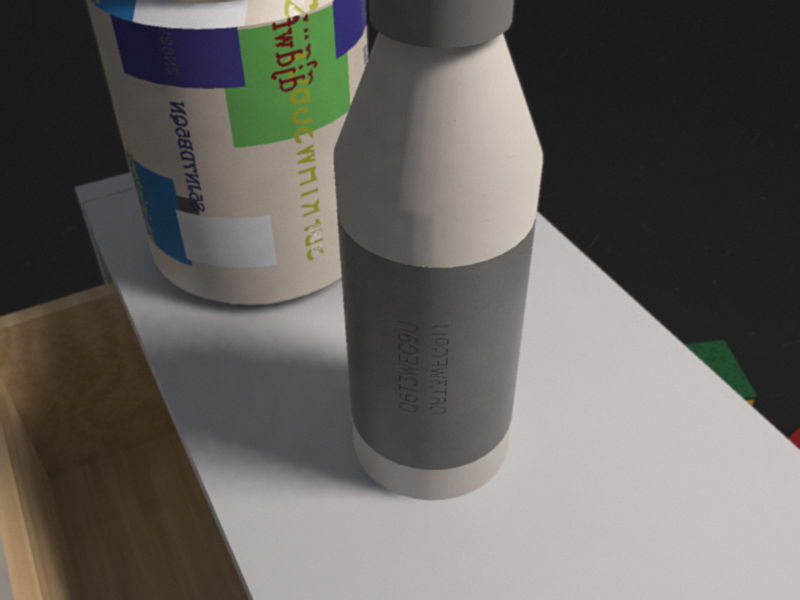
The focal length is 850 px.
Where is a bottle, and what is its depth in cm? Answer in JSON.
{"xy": [435, 244], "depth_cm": 19.0}
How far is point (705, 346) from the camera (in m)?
0.671
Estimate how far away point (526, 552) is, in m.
0.241
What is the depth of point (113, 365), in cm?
41.0
